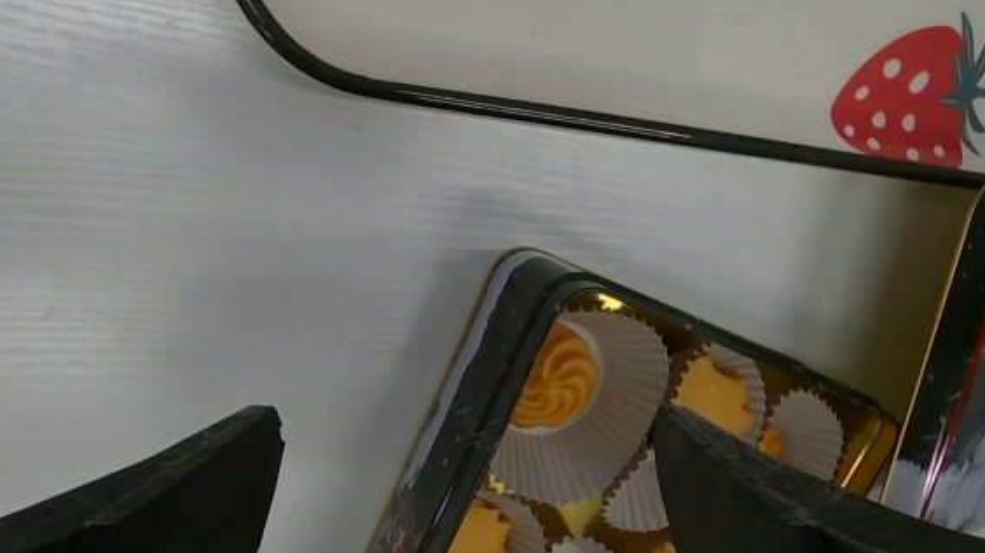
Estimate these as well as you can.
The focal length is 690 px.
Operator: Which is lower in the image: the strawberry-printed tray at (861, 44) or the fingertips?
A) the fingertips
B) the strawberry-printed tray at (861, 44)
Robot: A
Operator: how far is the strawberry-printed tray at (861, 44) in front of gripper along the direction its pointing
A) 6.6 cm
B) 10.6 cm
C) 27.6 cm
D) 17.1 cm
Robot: D
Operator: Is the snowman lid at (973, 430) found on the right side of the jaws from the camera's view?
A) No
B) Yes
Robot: B
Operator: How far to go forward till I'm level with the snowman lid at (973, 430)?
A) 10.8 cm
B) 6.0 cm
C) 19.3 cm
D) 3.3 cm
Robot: B
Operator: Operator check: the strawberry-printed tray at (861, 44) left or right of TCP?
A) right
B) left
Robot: A
